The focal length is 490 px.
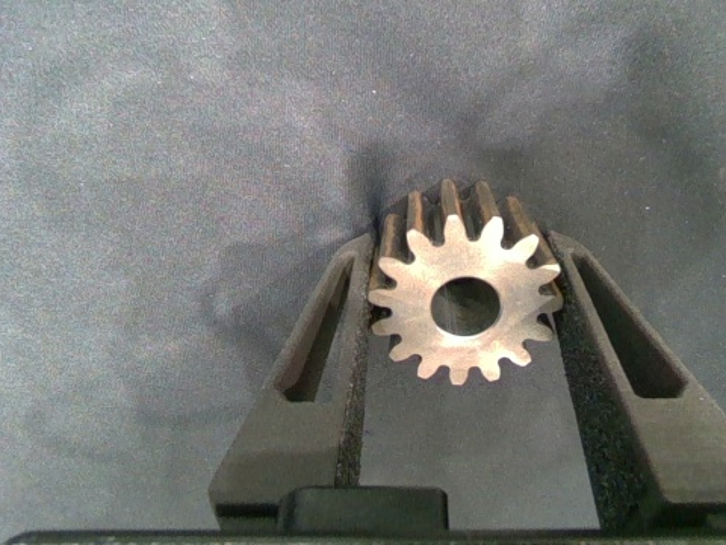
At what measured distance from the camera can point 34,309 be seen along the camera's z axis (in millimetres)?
140

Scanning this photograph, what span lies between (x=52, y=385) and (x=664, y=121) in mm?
179

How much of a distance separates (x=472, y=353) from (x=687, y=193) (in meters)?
0.065

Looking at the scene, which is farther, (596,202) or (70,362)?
(70,362)

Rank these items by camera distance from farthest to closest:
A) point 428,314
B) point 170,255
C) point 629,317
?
point 170,255 > point 428,314 > point 629,317

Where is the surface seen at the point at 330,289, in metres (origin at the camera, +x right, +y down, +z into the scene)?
(-0.006, 0.004, 0.102)

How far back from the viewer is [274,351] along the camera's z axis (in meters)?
0.141

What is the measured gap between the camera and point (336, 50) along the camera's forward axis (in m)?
0.104

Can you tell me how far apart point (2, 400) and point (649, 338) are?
176 mm

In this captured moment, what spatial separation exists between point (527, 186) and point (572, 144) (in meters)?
0.014

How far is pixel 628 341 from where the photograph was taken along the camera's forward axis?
3.32 inches

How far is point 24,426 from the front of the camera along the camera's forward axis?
161 millimetres

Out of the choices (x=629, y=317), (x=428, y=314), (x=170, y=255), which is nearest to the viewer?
(x=629, y=317)

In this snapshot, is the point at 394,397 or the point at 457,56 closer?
the point at 457,56

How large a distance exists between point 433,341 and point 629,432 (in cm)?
4.9

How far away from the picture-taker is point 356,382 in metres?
0.086

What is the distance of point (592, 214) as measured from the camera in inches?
4.51

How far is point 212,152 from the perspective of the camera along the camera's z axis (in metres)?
0.116

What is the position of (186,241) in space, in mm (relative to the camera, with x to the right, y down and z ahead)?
(-43, -8, 127)

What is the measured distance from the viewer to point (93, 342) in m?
0.144

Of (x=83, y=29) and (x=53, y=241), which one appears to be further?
(x=53, y=241)

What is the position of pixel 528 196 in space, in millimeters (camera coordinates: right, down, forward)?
(40, -18, 114)

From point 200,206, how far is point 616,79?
3.91 inches
